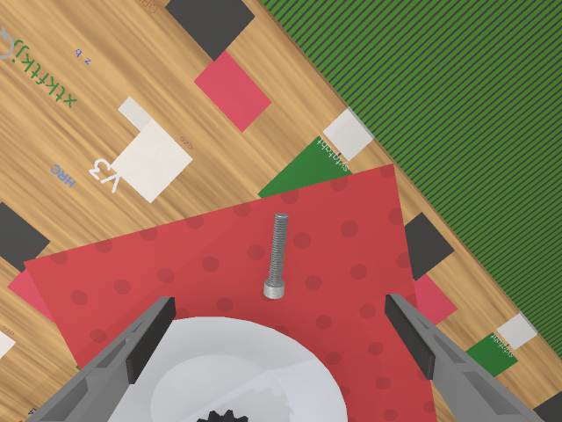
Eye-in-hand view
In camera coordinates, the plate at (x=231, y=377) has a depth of 7.6 in.
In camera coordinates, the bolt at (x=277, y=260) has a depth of 6.5 in.
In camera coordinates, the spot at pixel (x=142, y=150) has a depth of 6.3 in.
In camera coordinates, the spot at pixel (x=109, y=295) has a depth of 7.1 in.
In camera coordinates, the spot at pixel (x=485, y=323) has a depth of 7.4 in.
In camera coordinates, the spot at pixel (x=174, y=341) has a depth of 6.9 in.
